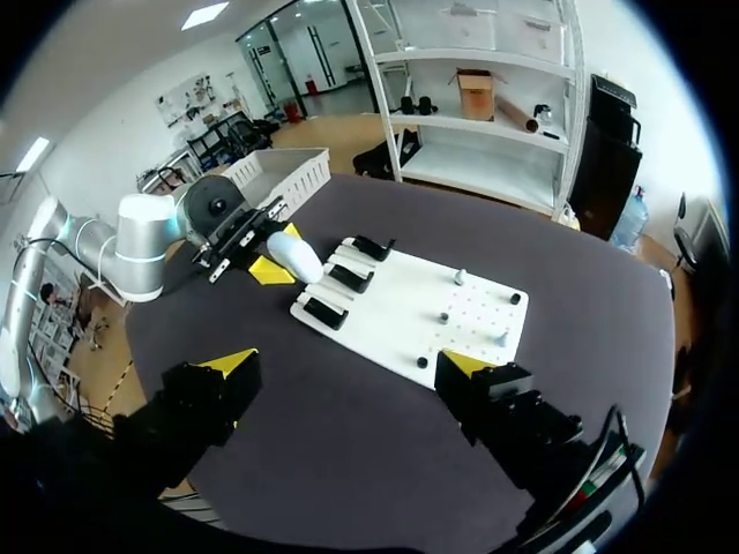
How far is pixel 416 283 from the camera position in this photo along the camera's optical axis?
0.32 meters

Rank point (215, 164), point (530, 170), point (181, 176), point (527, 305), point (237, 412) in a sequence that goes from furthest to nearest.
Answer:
1. point (215, 164)
2. point (181, 176)
3. point (530, 170)
4. point (527, 305)
5. point (237, 412)

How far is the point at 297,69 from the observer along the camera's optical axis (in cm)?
308.2

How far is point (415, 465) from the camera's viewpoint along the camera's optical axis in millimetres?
188

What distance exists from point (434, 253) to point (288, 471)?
361 mm

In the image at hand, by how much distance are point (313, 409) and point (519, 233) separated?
1.307 feet

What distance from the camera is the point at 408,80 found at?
53.36 inches

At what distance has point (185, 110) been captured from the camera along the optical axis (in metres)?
2.71

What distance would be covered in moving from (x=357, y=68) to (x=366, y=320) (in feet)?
12.92

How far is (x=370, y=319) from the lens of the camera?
12.08 inches

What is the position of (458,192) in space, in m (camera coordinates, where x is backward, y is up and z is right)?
(-1.501, 0.524, 0.707)

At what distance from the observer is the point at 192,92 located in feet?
8.62

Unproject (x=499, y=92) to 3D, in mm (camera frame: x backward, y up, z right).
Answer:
(-1066, 1149, 940)

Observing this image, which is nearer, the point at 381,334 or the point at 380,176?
the point at 381,334

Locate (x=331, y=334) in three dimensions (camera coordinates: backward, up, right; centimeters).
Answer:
(-30.7, -8.4, -3.0)

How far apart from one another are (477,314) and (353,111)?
4.03 metres

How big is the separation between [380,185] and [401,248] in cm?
19.5

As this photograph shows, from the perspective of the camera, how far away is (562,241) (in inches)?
11.71

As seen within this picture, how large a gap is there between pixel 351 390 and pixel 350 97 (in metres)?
4.27

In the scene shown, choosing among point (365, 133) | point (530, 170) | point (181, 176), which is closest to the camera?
point (530, 170)

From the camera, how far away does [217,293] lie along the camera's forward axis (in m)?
0.42

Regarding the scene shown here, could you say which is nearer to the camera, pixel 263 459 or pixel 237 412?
pixel 237 412

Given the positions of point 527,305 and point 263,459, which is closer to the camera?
point 263,459
